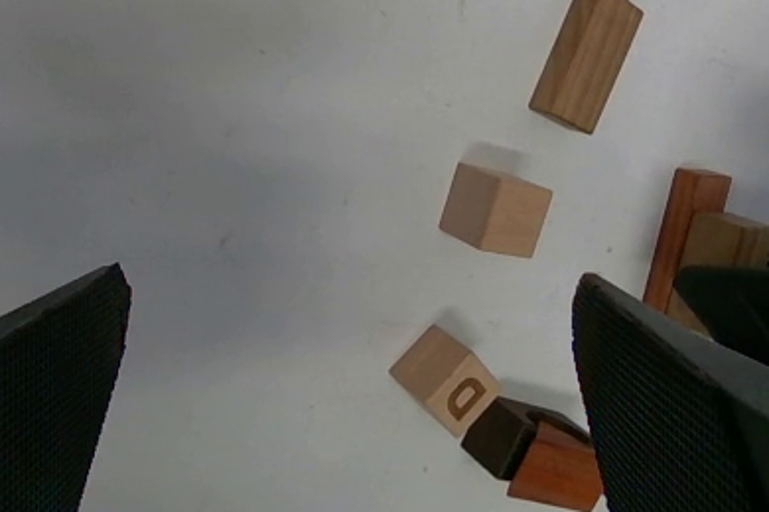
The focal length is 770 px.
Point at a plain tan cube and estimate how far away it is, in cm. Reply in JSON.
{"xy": [493, 209], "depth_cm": 30.7}
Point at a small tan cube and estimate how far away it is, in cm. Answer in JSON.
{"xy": [442, 373], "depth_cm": 32.3}
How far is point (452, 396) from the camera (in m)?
0.323
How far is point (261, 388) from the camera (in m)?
0.309
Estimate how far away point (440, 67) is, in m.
0.311
